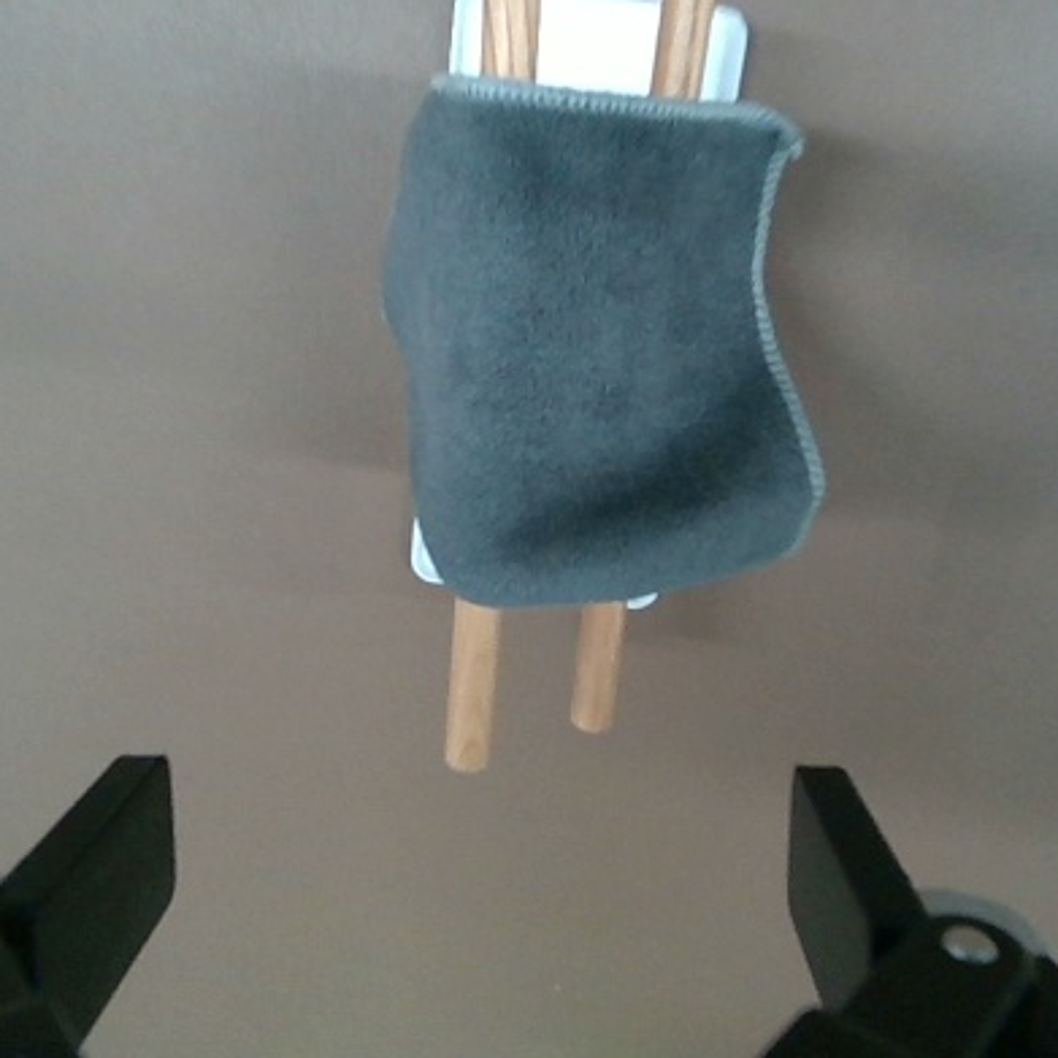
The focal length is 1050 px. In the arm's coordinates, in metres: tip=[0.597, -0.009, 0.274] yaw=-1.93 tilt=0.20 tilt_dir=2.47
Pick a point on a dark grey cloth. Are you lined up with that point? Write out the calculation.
Dark grey cloth: at (610, 437)
Spot straight below the gripper: (543, 499)
Gap right in the image ≈ 0.020 m
Gap up in the image ≈ 0.015 m
Image right, in the arm's axes = (cos(yaw), sin(yaw)) = (cos(-1.93), sin(-1.93)) = (-0.352, -0.936)
Image up, in the arm's axes = (-sin(yaw), cos(yaw)) = (0.936, -0.352)
Move = gap right × image right + gap up × image up = 0.020 × (-0.352, -0.936) + 0.015 × (0.936, -0.352) = (0.007, -0.024) m
Goal = tip + move = (0.597, -0.009) + (0.007, -0.024) = (0.604, -0.033) m
Length of the move = √(0.007² + (-0.024)²) = 0.025 m
Lined up (within 0.02 m)? 0.025 ≥ 0.02, so no
